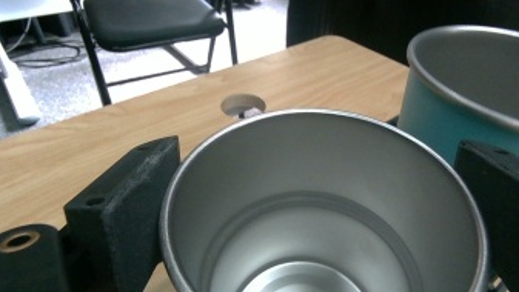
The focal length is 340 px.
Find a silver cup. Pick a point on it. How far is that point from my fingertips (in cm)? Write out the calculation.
Where the fingertips would meet: at (313, 168), depth ≈ 11.4 cm
Silver cup: at (321, 215), depth ≈ 11.6 cm
Ahead = object depth - fingertip depth = 11.6 - 11.4 = 0.2 cm
Right of the fingertips ≈ 0.3 cm
Down from the fingertips ≈ 1.7 cm
Straight-line distance = √(ahead² + right² + down²) = √(0.2² + 0.3² + 1.7²) = 1.7 cm
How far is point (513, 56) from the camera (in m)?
0.157
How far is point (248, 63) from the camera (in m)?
0.451
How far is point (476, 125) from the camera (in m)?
0.108
